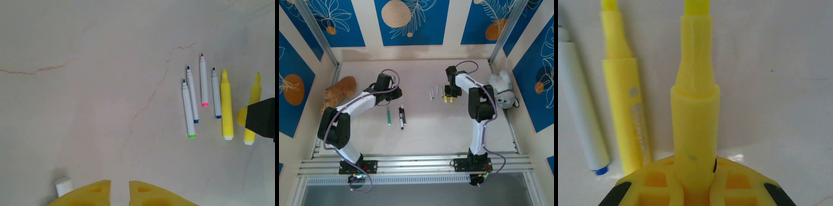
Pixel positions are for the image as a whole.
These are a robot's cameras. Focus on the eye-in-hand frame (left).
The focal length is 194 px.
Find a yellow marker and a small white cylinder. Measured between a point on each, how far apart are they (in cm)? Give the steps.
Yellow marker: pixel (227, 105), depth ≈ 32.8 cm
Small white cylinder: pixel (63, 186), depth ≈ 17.6 cm
Gap across the image ≈ 25.1 cm
Depth gap = 32.8 − 17.6 = 15.2 cm
Total distance = √(gap across the image² + depth gap²) = √(25.1² + 15.2²) = 29.3 cm
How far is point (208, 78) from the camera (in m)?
0.32
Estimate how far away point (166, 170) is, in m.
0.26
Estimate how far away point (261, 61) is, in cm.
43.2
